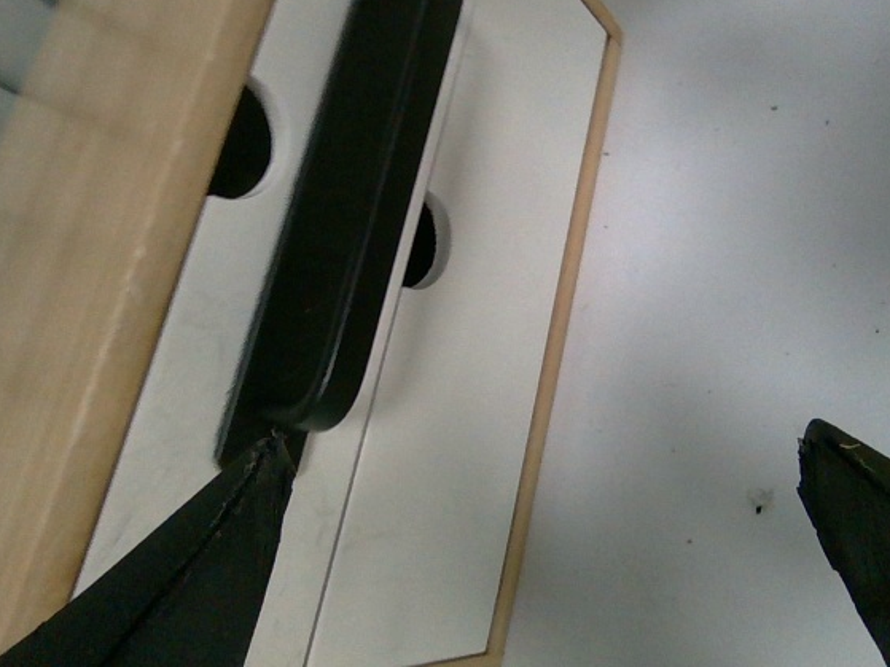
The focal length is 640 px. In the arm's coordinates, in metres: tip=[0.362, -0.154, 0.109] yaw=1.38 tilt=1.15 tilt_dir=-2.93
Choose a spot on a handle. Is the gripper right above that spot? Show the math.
Handle: at (325, 292)
Spot straight below the gripper: (817, 538)
Error right in the picture ≈ -0.079 m
Error up in the picture ≈ 0.056 m
Picture right, in the arm's axes = (cos(yaw), sin(yaw)) = (cos(1.38), sin(1.38)) = (0.190, 0.982)
Picture up, in the arm's axes = (-sin(yaw), cos(yaw)) = (-0.982, 0.190)
Move = error right * picture right + error up * picture up = -0.079 * (0.190, 0.982) + 0.056 * (-0.982, 0.190) = (-0.070, -0.067) m
Target = tip + move = (0.362, -0.154) + (-0.070, -0.067) = (0.292, -0.221) m
Length of the move = sqrt((-0.070)^2 + (-0.067)^2) = 0.097 m
Lined up (within 0.02 m)? 0.097 >= 0.02, so no
